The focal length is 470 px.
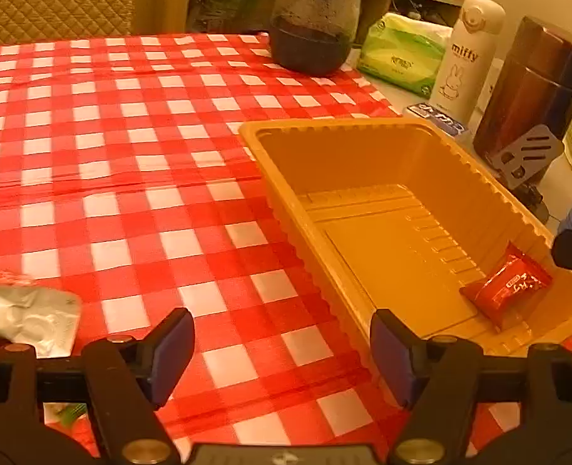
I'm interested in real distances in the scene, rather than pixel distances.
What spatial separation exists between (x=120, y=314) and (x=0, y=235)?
12.7cm

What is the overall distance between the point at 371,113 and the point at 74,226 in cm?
39.6

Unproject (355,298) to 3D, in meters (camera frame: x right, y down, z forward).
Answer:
(0.040, 0.038, 0.264)

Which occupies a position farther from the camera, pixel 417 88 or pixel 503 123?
pixel 417 88

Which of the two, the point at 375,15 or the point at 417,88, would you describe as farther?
the point at 375,15

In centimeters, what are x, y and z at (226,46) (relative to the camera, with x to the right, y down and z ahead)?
(-9.2, -28.9, 68.4)

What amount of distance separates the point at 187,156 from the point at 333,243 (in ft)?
0.550

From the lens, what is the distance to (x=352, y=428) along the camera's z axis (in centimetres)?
27.0

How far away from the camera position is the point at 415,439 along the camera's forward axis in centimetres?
6.5

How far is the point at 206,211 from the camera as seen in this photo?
15.38 inches

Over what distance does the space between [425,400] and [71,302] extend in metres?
0.242

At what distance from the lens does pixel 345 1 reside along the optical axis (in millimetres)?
593

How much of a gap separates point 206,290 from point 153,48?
18.09 inches

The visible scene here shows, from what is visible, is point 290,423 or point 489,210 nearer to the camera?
point 290,423

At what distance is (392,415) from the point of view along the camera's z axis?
28.0 centimetres

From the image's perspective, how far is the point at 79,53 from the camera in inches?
23.05

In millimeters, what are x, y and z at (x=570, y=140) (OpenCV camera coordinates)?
(473, -145, 662)

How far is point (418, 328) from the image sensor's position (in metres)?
0.340

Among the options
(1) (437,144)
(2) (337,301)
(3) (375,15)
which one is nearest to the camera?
(2) (337,301)

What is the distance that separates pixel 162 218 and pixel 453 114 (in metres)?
0.441

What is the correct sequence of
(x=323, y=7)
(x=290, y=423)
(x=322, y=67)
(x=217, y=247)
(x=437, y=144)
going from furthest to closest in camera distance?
1. (x=322, y=67)
2. (x=323, y=7)
3. (x=437, y=144)
4. (x=217, y=247)
5. (x=290, y=423)

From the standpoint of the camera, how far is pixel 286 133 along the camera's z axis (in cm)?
39.5

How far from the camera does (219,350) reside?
0.296 m
